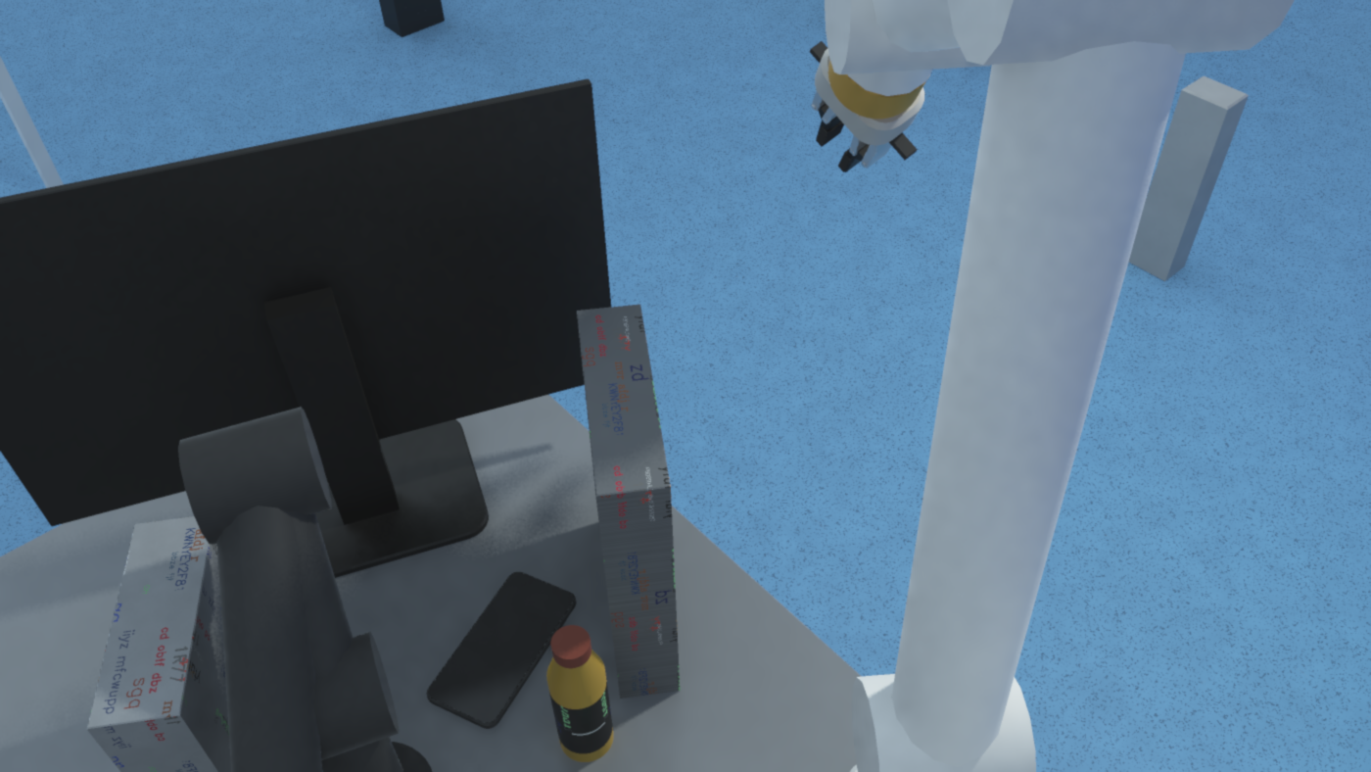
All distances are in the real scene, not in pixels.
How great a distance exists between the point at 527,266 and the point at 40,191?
1.250ft

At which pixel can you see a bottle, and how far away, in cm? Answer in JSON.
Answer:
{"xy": [579, 696], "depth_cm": 87.4}

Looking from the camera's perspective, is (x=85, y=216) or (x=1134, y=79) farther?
(x=85, y=216)

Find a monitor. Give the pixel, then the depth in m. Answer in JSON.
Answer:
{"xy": [307, 311], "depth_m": 0.934}

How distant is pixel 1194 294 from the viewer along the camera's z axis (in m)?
2.620

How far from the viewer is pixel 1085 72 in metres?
0.426

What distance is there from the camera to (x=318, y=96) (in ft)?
10.883

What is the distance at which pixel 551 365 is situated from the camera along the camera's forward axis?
110.7cm

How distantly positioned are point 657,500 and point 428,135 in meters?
0.346

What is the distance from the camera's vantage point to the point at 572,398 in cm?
242.3

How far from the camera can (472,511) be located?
112.6cm

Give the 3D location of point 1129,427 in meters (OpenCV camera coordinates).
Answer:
(0.915, 0.086, 2.331)

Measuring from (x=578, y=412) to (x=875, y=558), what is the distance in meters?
0.699

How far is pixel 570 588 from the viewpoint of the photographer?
3.515ft

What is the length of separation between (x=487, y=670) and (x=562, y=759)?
108 mm

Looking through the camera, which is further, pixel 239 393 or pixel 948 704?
pixel 239 393

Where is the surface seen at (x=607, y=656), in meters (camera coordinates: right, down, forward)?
(-0.070, 0.244, 1.018)

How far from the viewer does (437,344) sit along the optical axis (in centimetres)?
103.9

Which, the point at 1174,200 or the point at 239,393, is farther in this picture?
the point at 1174,200
